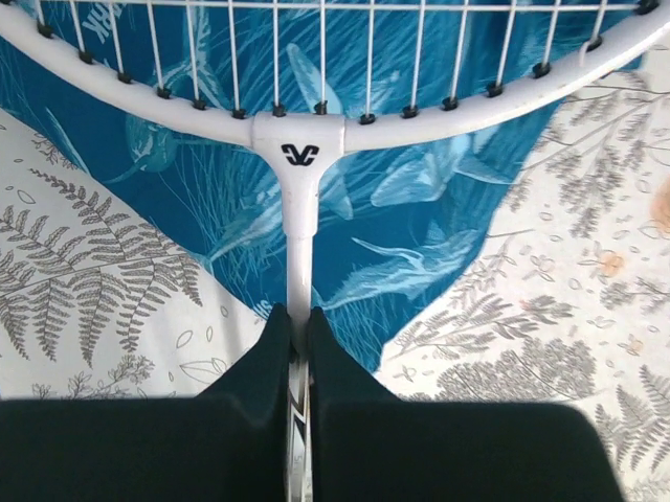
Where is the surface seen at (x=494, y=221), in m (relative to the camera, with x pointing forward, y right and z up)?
(0.241, 0.083, 0.016)

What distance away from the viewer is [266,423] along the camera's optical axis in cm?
4.4

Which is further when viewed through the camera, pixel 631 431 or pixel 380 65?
pixel 631 431

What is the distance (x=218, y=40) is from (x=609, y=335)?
277 millimetres

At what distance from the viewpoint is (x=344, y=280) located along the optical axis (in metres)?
0.21

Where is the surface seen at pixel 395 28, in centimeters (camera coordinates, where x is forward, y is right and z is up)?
(14.9, 2.0, 7.3)

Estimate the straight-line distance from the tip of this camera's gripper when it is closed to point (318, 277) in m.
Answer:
0.06

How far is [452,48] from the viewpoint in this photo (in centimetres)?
16.4

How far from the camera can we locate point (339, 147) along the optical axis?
0.10m

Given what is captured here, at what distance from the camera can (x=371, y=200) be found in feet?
0.61

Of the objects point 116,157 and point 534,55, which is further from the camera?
point 534,55

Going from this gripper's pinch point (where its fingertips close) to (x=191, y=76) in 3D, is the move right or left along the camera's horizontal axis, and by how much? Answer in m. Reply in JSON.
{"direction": "left", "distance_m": 0.038}

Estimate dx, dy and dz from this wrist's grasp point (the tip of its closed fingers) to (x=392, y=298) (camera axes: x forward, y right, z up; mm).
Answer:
(80, 39, -4)

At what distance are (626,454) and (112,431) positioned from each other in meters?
0.39

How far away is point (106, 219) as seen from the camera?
7.94 inches

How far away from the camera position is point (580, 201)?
9.74 inches

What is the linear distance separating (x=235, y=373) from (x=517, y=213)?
0.20 m

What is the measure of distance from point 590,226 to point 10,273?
0.30 meters

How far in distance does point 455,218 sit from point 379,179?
0.175 ft

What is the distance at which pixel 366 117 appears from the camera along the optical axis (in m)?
0.10

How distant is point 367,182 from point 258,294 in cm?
7.5

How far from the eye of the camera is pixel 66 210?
19.7 cm

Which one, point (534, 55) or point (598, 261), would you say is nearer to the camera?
point (534, 55)

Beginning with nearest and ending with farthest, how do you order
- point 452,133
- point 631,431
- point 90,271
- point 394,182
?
point 452,133
point 394,182
point 90,271
point 631,431

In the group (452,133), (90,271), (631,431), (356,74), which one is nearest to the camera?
(452,133)

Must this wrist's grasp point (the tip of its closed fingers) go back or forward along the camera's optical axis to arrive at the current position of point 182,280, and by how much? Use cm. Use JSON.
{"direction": "forward", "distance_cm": 7.0}

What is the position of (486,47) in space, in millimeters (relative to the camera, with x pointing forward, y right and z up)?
(186, 61, 83)
